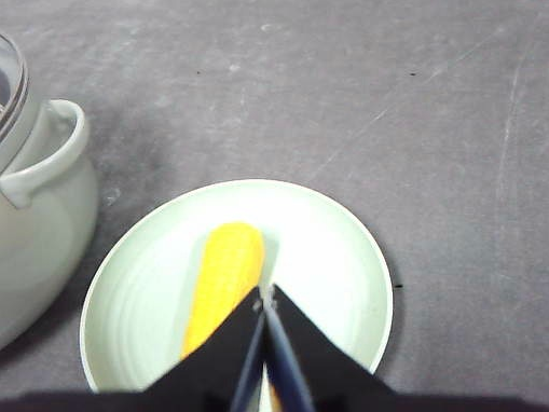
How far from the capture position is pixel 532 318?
1.014 feet

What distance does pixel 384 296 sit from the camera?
307mm

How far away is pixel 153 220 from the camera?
369 millimetres

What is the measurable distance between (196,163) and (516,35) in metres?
0.36

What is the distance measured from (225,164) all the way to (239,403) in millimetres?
359

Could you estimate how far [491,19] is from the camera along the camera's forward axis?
53.5 cm

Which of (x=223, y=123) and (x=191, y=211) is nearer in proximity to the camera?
(x=191, y=211)

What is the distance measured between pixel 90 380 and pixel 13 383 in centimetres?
7.3

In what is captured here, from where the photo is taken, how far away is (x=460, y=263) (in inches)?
13.43

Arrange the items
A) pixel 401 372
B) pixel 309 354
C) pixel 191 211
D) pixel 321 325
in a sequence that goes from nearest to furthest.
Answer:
pixel 309 354 → pixel 401 372 → pixel 321 325 → pixel 191 211

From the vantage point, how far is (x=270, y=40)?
565 mm

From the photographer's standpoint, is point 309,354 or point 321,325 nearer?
point 309,354

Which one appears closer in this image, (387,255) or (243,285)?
(243,285)

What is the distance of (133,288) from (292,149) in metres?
0.19

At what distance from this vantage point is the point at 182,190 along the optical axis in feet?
1.38

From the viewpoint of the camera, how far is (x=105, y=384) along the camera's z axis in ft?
0.96

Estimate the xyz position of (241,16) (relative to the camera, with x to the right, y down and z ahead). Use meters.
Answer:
(-0.042, -0.238, 0.610)

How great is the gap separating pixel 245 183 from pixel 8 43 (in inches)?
7.64

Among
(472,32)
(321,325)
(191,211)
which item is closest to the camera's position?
(321,325)

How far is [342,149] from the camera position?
430 mm

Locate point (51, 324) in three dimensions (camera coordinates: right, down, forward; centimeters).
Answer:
(-16.0, 8.5, 34.8)

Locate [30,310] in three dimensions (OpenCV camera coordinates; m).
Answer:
(-0.159, 0.068, 0.316)

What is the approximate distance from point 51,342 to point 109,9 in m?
0.50
